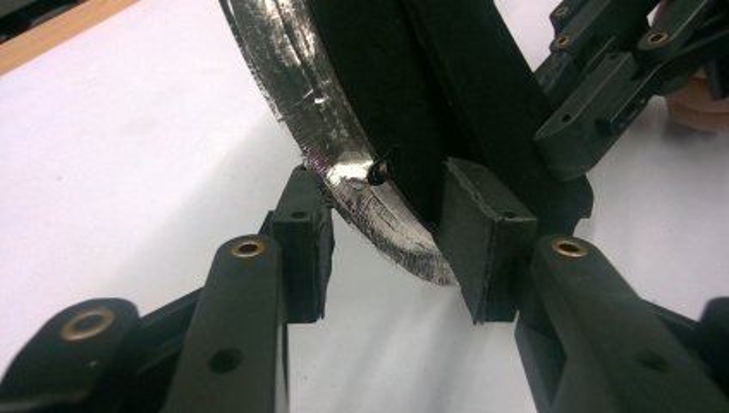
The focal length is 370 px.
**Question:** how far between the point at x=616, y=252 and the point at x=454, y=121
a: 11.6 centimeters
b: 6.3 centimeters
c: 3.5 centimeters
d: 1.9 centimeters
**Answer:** a

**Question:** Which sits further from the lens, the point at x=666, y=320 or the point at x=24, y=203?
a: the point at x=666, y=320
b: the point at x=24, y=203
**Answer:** b

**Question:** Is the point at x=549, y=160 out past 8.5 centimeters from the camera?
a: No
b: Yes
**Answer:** b

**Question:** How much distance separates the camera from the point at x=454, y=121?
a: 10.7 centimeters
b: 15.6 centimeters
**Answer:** a

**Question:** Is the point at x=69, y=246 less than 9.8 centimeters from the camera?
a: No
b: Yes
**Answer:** a

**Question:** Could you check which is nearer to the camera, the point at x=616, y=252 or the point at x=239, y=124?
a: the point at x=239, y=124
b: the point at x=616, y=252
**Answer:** b

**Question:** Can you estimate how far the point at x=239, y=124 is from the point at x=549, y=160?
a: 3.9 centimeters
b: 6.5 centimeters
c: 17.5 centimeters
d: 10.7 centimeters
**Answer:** c

